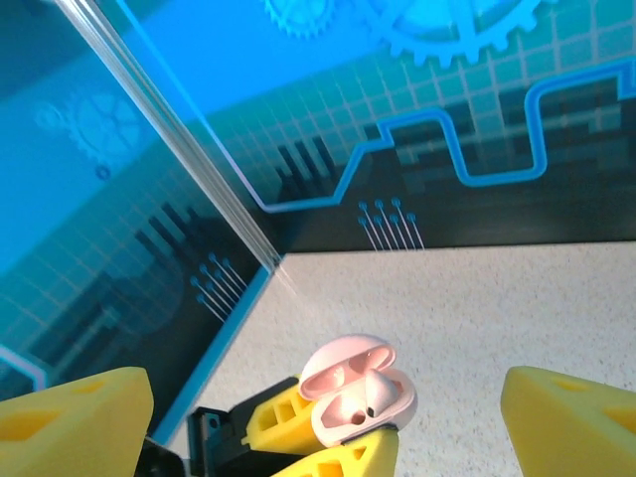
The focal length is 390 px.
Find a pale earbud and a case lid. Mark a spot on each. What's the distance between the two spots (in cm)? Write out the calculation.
Pale earbud: pixel (383, 393), depth ~ 16.5 cm
Case lid: pixel (341, 363), depth ~ 17.7 cm
Gap across the image ~ 1.9 cm
Depth gap = 17.7 - 16.5 = 1.2 cm
Distance = sqrt(gap across the image**2 + depth gap**2) = sqrt(1.9**2 + 1.2**2) = 2.2 cm
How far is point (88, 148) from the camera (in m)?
0.720
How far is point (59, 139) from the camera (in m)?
0.680
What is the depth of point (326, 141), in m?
0.720
